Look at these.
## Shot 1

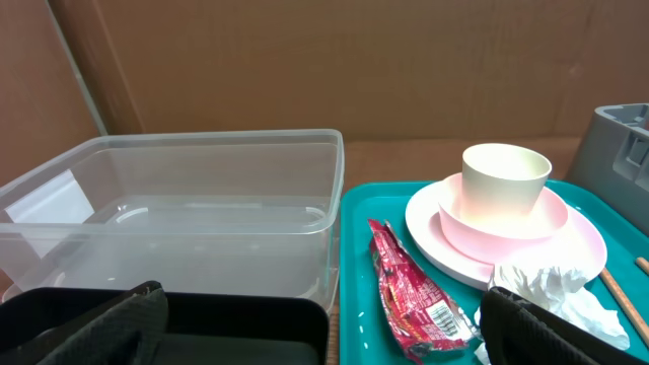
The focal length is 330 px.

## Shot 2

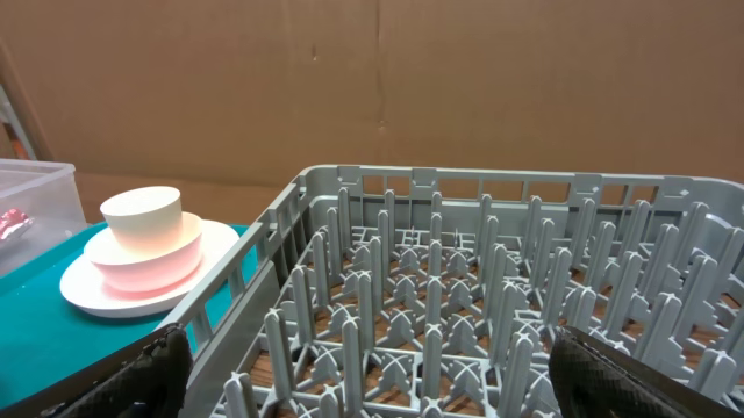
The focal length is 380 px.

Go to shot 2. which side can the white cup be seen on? left
